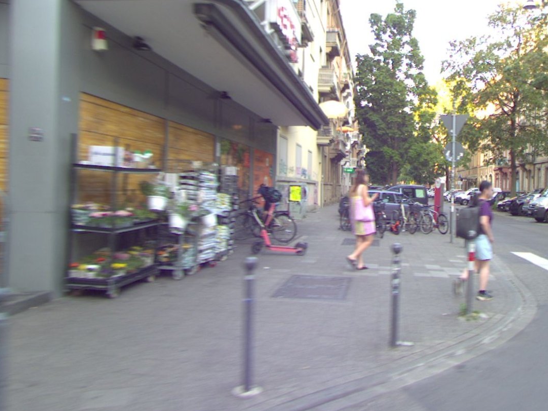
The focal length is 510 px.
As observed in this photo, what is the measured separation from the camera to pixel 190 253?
7894mm

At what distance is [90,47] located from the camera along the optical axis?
272 inches

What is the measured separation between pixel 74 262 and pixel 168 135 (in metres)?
3.37

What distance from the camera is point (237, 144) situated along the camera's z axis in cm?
1364

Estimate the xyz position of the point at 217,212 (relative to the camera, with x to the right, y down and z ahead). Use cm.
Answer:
(-93, 11, 888)

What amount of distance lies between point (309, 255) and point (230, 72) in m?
3.86

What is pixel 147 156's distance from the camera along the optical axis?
8.64m

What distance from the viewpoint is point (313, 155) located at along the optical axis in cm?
2961

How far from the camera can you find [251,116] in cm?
1491

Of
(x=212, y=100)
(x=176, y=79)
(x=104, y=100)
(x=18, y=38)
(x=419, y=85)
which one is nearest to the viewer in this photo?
(x=18, y=38)

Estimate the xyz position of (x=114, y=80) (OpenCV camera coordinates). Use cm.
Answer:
(-222, -170, 754)

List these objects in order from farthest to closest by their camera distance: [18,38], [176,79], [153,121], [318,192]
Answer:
[318,192] → [176,79] → [153,121] → [18,38]

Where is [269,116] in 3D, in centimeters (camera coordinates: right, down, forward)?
(-11, -280, 1672)

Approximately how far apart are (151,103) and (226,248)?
110 inches

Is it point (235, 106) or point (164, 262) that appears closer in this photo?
point (164, 262)

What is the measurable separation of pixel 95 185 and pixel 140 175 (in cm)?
131

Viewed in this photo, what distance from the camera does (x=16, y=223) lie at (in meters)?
6.18

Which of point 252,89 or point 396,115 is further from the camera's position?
point 396,115

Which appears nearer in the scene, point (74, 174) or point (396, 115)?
point (74, 174)

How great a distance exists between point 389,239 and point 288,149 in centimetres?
861

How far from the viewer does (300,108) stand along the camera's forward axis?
13634 mm

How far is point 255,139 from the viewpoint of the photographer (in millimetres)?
15546

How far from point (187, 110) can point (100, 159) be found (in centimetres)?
398
